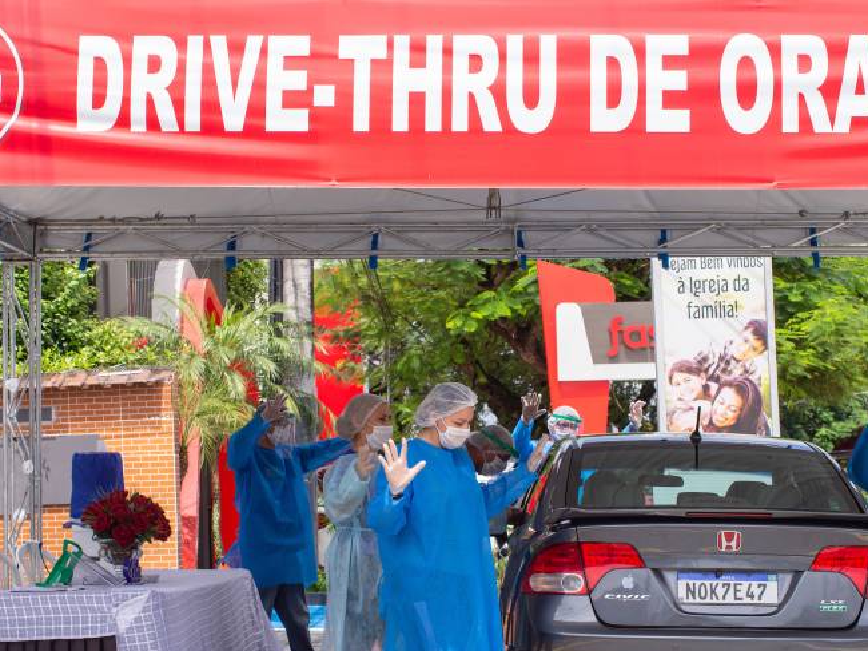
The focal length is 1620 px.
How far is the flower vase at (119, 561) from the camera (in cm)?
815.6
